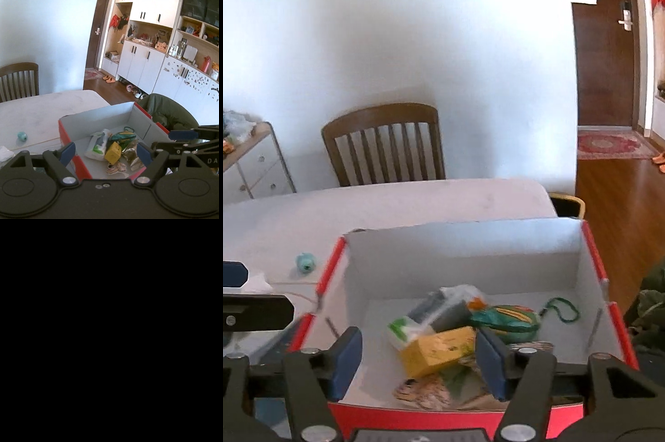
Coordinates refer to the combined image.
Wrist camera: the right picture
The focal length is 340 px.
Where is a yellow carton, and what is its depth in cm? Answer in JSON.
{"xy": [438, 350], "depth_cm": 31.2}
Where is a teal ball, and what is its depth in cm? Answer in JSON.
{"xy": [305, 263], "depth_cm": 51.9}
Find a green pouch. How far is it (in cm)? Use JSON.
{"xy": [508, 318], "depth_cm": 32.1}
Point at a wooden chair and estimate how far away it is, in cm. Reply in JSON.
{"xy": [384, 145], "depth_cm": 127.6}
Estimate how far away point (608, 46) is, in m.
2.10
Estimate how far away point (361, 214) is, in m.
0.63
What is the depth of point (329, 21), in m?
1.03
